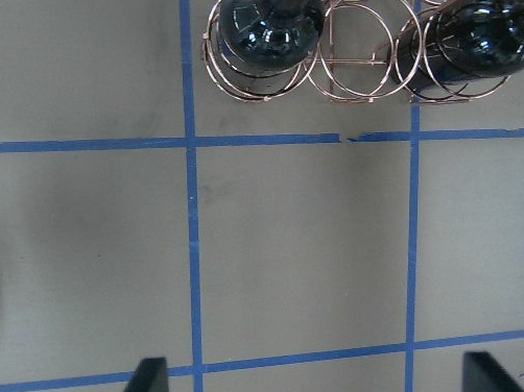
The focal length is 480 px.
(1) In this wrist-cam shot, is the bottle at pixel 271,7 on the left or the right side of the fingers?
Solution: Confirmed: left.
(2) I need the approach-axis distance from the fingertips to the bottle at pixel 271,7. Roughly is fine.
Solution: About 13 cm.
